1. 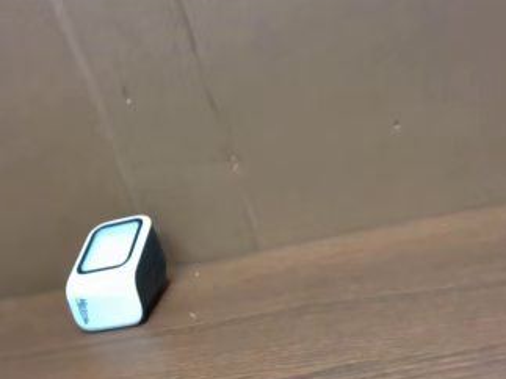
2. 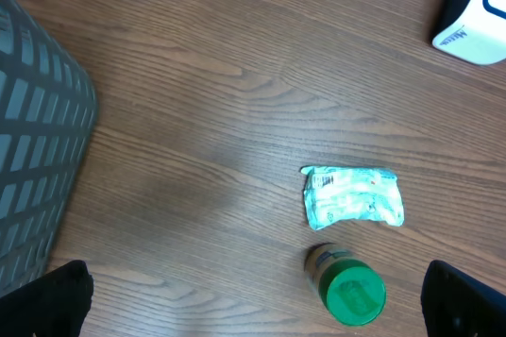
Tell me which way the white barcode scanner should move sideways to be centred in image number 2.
left
